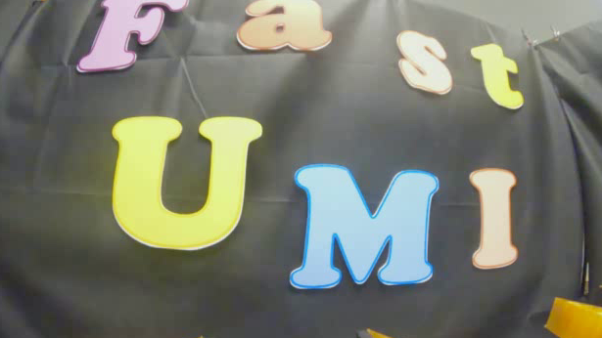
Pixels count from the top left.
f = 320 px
> How far is the point at (339, 116) from where the picture was taken in cm? Roughly is fine.
75 cm.
> From the camera, how far is the point at (370, 278) in cm? Roughly is fine.
70 cm.
> how far is the point at (323, 121) from the point at (185, 18) in real life
Give it in cm. Roughly is fine.
52 cm.
> Looking at this photo, what's the depth of the point at (323, 121) in cm? Roughly is fine.
75 cm.
> what depth is the point at (185, 18) at
Give it in cm. Roughly is fine.
75 cm.
> Could you check if the point at (248, 133) is closer to the camera than 100 cm? Reply YES or NO.
YES.
> Can you tell how far the point at (42, 128) is from the camera in cm? Roughly is fine.
63 cm.
> Could you estimate how far the point at (233, 144) is from the camera in cm? Roughly is fine.
70 cm.
